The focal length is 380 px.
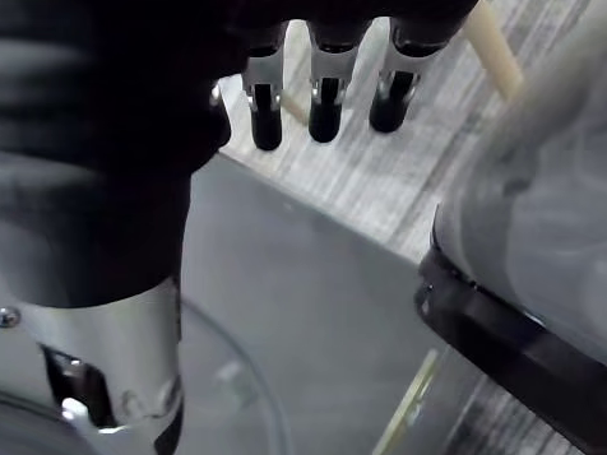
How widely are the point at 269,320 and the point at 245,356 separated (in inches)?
0.84

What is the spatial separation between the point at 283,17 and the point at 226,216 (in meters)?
0.110

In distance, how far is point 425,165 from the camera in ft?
1.824

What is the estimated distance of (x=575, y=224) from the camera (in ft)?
0.393

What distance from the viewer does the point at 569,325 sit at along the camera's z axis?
0.123m

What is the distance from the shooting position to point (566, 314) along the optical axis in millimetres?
123

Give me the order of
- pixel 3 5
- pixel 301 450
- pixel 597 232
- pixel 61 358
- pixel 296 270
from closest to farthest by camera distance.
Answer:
1. pixel 3 5
2. pixel 61 358
3. pixel 597 232
4. pixel 296 270
5. pixel 301 450

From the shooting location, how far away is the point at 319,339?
0.220 m

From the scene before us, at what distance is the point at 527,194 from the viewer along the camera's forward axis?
0.437ft

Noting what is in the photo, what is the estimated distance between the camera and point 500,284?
5.53 inches

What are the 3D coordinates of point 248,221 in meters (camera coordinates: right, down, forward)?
(-0.024, -0.003, 0.169)

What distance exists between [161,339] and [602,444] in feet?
0.417

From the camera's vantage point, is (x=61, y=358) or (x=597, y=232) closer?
(x=61, y=358)

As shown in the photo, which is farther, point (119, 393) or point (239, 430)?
point (239, 430)

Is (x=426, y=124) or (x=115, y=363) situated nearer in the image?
(x=115, y=363)

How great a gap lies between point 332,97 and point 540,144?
78 millimetres

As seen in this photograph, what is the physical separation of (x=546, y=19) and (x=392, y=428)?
1.692 feet

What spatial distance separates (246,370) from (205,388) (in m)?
0.022

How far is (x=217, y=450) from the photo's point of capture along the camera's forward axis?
0.668 feet

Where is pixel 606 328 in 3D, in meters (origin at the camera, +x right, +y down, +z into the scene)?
(0.085, 0.028, 0.114)

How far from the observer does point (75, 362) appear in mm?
62

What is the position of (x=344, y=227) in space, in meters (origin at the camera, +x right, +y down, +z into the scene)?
(0.022, 0.000, 0.210)

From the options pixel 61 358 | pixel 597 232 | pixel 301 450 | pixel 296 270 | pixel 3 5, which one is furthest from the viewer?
pixel 301 450
